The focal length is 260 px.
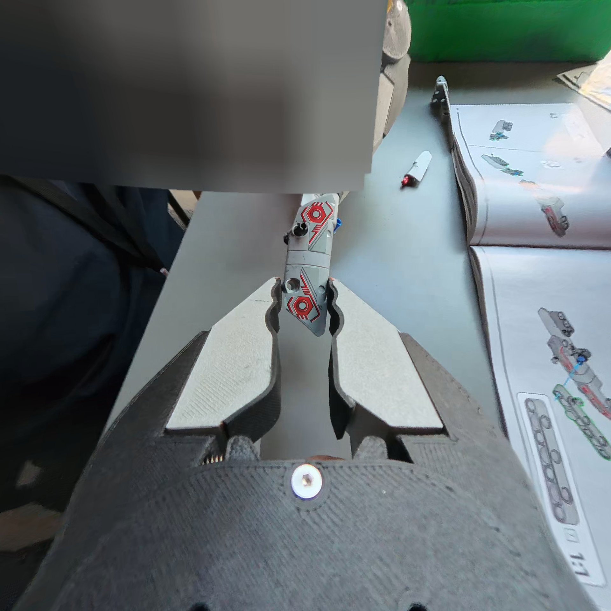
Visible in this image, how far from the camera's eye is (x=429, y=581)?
39 mm

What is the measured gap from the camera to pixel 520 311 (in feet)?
0.543

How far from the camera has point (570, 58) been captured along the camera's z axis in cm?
29.4

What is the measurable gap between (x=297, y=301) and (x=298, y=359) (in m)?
0.048

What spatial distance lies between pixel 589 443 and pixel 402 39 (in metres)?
0.280

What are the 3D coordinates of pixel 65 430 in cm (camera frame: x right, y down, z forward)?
(-23.9, 12.4, 25.5)

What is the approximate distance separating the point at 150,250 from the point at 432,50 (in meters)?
0.407

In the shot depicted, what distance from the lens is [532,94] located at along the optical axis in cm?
27.6

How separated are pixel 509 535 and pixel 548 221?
0.214 metres

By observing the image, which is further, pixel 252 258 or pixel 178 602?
pixel 252 258

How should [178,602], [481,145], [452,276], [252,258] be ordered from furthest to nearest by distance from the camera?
[481,145] > [252,258] > [452,276] > [178,602]

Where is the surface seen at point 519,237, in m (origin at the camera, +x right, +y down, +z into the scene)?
(0.155, -0.049, 0.186)

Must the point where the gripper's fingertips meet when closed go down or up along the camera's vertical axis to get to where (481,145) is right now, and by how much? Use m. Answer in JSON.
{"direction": "up", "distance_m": 0.132}

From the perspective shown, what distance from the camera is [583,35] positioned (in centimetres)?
27.5

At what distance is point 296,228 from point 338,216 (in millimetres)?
92

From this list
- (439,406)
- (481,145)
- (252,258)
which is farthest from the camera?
(481,145)

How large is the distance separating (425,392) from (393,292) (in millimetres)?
122

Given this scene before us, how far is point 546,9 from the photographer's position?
0.264 meters

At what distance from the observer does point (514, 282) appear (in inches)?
6.78

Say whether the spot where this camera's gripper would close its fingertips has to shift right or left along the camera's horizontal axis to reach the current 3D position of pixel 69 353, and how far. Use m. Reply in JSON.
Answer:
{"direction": "left", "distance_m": 0.191}

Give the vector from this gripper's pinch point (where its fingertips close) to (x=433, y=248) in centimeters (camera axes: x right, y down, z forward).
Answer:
(10.0, -3.1, 4.7)

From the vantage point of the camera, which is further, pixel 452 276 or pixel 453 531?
pixel 452 276

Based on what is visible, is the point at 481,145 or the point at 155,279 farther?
the point at 155,279

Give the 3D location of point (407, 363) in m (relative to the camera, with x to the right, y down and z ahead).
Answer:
(0.033, 0.018, 0.082)

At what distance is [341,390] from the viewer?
7.2 centimetres

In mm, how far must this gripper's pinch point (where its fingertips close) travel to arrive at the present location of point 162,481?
116

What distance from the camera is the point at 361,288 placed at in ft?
0.620
